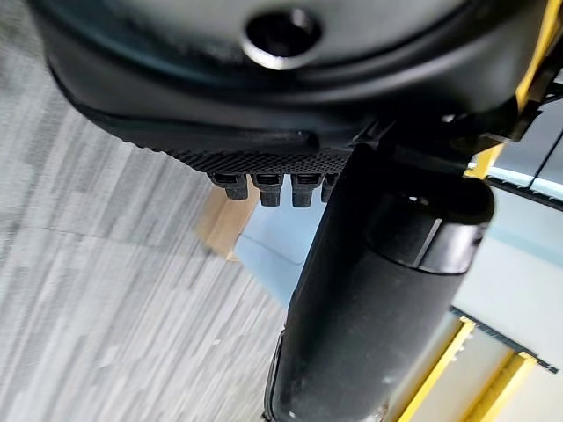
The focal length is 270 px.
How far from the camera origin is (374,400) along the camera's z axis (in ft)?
0.269

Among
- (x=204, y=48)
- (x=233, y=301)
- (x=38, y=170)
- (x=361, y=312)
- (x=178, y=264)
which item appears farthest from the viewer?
(x=233, y=301)

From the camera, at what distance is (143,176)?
676 mm

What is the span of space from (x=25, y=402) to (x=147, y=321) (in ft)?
1.169

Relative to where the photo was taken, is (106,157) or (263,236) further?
(263,236)

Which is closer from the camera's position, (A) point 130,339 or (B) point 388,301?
(B) point 388,301

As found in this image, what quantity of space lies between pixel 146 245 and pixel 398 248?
2.806 ft

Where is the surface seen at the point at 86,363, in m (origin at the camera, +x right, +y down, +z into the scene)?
(-0.644, 0.435, 0.824)

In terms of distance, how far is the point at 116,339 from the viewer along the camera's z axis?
86.8cm

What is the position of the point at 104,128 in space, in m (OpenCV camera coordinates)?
(-0.043, -0.021, 0.060)

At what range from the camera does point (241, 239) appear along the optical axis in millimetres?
800

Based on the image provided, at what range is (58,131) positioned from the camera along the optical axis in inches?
20.15

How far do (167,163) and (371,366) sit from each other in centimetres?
75.2

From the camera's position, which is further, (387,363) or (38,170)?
(38,170)

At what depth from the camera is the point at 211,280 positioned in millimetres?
1088

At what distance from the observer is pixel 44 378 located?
2.436 ft

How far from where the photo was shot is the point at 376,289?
67 millimetres

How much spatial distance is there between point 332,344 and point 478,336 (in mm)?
2661

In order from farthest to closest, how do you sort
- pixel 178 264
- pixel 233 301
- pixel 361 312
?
pixel 233 301
pixel 178 264
pixel 361 312

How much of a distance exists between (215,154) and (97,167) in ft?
2.185

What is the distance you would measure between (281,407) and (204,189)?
0.809m

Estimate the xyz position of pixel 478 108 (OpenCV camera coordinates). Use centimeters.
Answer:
(3.8, -2.4, 5.5)

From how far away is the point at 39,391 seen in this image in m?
0.747
